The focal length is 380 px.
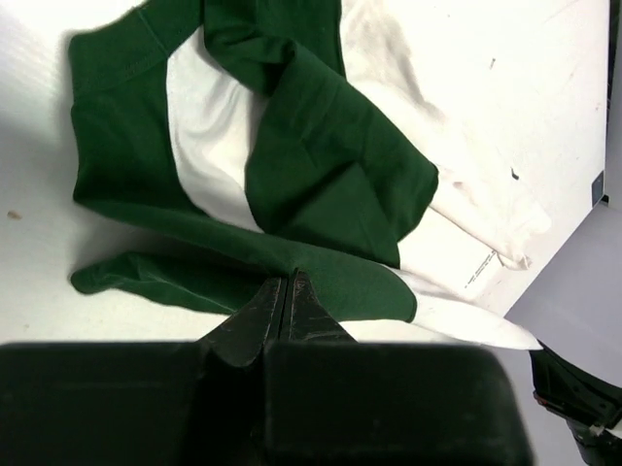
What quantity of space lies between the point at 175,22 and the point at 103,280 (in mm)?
161

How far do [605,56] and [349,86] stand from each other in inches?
17.57

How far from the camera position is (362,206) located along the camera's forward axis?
32.4cm

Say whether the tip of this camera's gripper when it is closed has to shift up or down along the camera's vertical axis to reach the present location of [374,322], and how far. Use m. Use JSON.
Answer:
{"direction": "down", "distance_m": 0.095}

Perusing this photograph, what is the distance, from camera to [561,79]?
453 mm

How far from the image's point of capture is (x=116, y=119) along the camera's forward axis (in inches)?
7.96

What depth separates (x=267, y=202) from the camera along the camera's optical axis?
0.928 feet

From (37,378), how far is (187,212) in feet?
0.766

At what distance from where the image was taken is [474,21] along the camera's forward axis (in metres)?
0.326

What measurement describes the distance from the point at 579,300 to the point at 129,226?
902 mm

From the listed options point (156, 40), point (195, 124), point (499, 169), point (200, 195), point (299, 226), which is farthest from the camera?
point (499, 169)

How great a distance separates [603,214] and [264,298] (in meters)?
0.987

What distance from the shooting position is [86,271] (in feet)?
0.799

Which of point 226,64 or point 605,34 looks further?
point 605,34

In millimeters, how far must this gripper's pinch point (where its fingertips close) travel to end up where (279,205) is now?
144

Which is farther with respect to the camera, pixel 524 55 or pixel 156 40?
pixel 524 55

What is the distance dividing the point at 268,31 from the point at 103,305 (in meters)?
0.210

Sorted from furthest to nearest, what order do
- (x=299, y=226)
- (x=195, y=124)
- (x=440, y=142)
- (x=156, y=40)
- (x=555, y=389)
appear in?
(x=555, y=389), (x=440, y=142), (x=299, y=226), (x=195, y=124), (x=156, y=40)

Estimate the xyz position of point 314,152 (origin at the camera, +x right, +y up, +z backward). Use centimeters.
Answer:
(0.8, 6.2, -28.1)

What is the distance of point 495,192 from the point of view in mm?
489

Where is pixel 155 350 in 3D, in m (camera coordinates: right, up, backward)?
(-0.013, -0.010, -0.034)

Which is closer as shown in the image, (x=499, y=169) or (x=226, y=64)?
(x=226, y=64)

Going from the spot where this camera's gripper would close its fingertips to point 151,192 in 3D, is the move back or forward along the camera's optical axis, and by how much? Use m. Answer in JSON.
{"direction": "forward", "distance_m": 0.085}

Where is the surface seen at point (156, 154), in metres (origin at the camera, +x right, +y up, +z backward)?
(-0.087, 0.049, -0.225)

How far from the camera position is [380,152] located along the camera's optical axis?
315 mm

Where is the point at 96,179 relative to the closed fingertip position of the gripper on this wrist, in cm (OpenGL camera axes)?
(-10.9, 4.9, -6.0)

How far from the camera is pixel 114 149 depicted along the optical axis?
20.8cm
